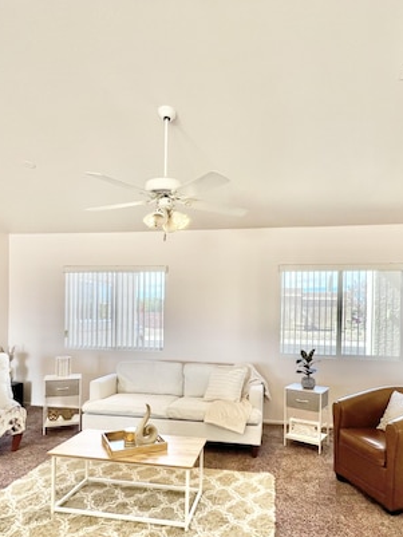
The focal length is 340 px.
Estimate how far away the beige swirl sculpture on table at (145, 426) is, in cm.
259.6
